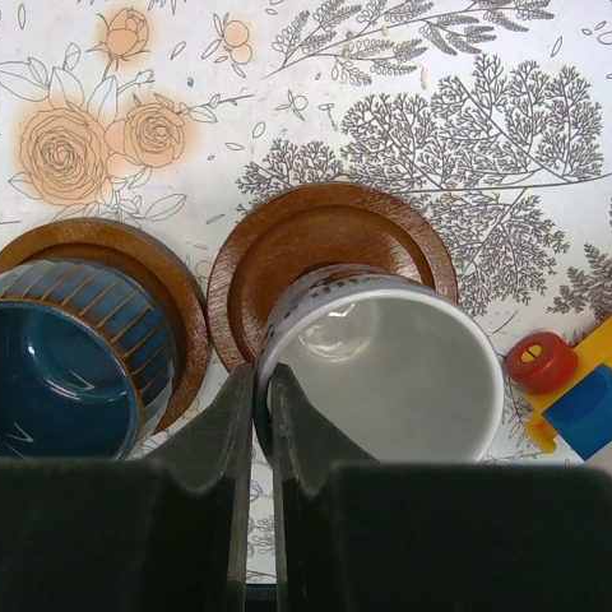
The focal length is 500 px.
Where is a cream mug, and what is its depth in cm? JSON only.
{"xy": [385, 356], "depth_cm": 18.7}
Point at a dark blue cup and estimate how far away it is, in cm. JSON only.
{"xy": [54, 364], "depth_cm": 23.1}
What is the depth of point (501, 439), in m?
0.247
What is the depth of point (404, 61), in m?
0.199
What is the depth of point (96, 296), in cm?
17.5
